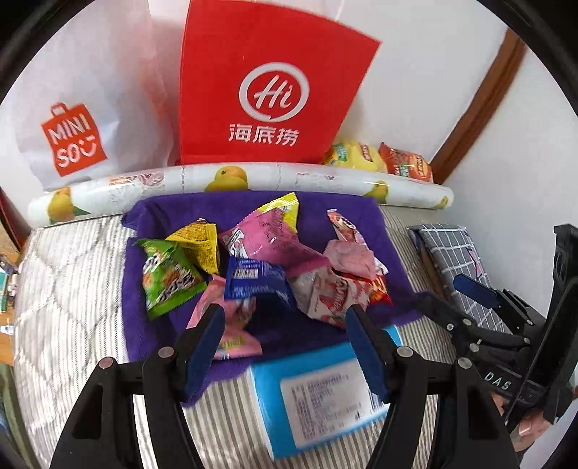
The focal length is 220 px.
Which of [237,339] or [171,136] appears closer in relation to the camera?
[237,339]

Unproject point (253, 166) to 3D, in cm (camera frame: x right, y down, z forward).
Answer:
(-4.1, -10.7, 26.5)

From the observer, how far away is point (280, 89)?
0.212m

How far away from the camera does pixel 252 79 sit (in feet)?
0.639

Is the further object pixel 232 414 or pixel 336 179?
pixel 336 179

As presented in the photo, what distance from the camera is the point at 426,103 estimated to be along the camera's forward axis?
37.1 centimetres

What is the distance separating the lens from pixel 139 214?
0.733 ft

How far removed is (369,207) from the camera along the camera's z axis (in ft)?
1.094

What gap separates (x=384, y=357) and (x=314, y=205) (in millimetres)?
269

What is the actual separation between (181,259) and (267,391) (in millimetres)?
137

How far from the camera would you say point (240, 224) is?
9.61 inches

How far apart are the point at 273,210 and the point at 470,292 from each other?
0.228 m

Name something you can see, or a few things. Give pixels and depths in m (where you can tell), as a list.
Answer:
- white Miniso bag [83, 108]
- rolled fruit-print sheet [253, 177]: 0.267 m
- green packet [166, 278]: 0.174 m
- purple cloth [325, 217]: 0.327 m
- blue box [318, 393]: 0.151 m
- red paper bag [267, 90]: 0.211 m

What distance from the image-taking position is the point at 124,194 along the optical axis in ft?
0.700

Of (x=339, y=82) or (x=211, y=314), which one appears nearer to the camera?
(x=211, y=314)

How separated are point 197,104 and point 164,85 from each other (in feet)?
0.349

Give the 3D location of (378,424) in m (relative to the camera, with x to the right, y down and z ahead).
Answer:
(0.114, 0.213, 0.191)

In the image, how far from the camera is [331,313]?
0.807 feet
